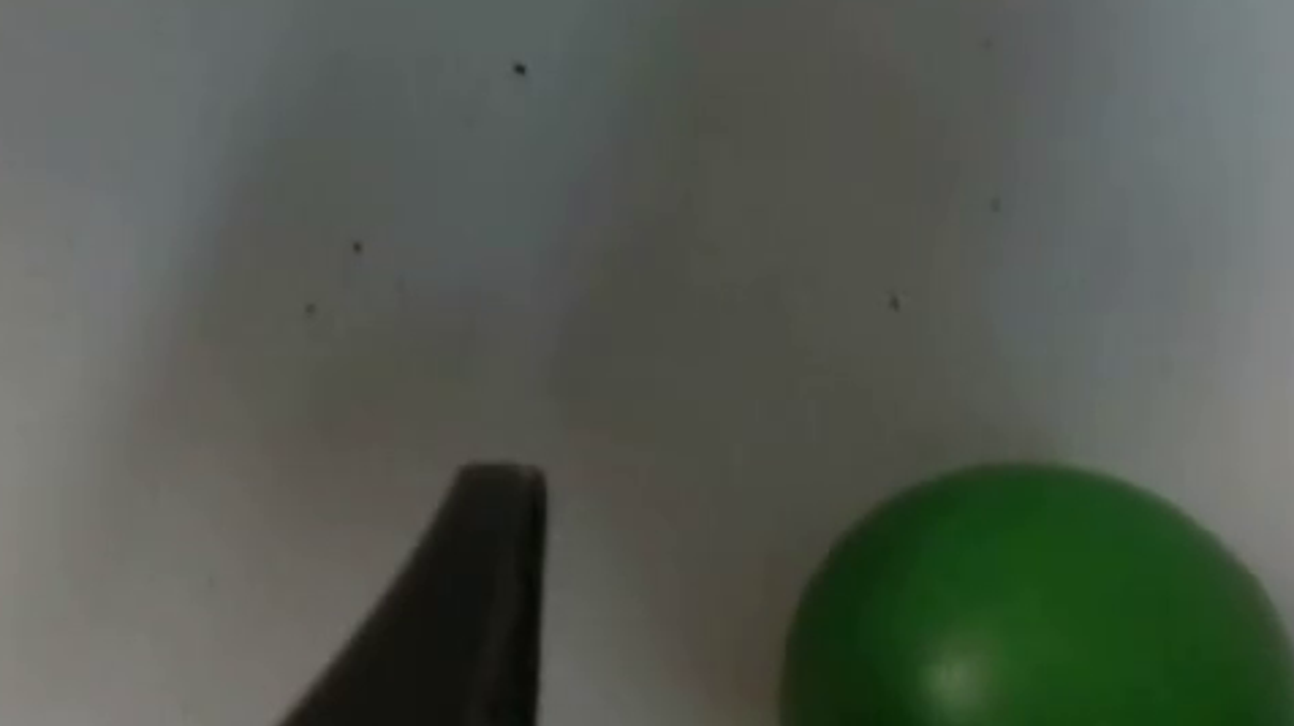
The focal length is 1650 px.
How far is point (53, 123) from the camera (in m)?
0.172
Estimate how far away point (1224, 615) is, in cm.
13.2
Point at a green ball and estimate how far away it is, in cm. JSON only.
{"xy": [1007, 605], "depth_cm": 12.9}
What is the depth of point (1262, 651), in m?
0.132
